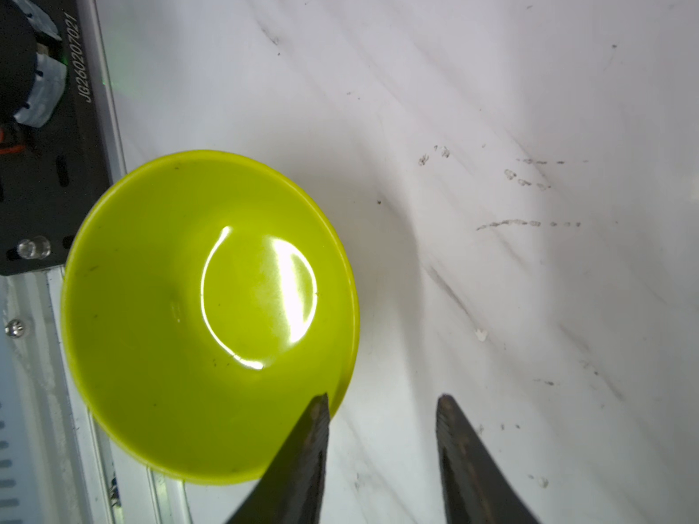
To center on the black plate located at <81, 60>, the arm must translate left.
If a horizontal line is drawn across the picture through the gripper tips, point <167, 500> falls below it.
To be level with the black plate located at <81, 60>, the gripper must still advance 12.4 cm.
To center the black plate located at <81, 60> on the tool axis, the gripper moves 15.7 cm left and 9.8 cm up.
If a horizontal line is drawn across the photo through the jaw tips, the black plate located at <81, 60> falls above it.
